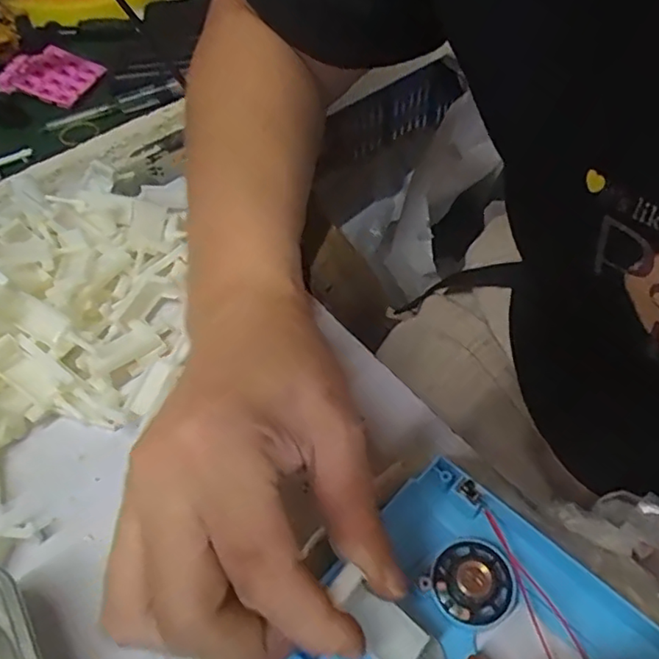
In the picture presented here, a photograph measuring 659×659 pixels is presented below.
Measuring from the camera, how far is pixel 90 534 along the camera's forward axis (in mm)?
277

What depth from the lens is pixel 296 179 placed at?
301 millimetres

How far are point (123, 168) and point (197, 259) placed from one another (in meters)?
0.215

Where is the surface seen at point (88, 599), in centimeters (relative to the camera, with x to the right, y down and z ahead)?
(-10.6, 11.9, 26.2)

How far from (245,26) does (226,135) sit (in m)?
0.063

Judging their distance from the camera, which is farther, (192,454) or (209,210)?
(209,210)

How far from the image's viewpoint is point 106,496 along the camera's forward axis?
0.286 meters

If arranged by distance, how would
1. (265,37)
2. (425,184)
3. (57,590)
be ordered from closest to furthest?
(57,590)
(265,37)
(425,184)

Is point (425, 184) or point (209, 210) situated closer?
point (209, 210)

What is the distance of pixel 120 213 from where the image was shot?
1.230 ft

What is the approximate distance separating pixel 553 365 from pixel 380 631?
26.7cm

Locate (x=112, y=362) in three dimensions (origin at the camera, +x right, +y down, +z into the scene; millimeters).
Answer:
(-114, 18, 311)

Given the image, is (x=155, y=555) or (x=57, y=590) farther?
(x=57, y=590)

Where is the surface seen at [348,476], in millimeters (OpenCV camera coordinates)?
(6, 48, 192)

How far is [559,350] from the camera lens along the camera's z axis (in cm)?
41.0

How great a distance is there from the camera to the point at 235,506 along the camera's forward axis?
16.7 centimetres

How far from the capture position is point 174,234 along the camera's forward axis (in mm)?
360

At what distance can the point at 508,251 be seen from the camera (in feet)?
1.346

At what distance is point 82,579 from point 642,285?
26.0 cm

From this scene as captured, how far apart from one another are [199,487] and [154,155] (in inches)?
13.21

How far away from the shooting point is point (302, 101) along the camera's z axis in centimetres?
31.8

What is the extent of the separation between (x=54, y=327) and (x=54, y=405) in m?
0.041

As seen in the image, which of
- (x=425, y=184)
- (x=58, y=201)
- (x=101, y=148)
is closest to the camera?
(x=58, y=201)
